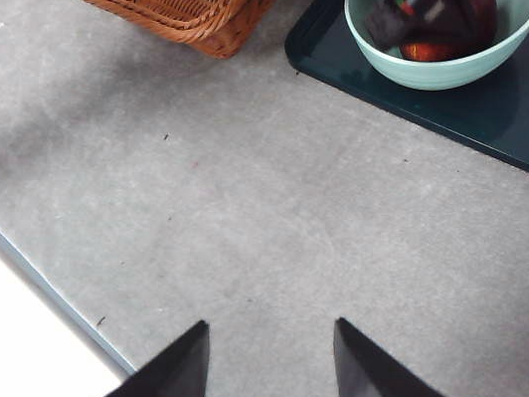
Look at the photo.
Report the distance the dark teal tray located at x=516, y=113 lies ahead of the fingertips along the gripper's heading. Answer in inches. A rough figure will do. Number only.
8
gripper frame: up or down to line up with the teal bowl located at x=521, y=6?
up
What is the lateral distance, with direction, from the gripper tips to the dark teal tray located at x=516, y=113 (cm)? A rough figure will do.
16 to the right
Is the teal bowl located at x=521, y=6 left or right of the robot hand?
right
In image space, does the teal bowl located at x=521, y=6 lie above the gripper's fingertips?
yes
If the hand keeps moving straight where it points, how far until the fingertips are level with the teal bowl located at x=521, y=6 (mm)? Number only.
210
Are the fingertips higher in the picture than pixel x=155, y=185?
no
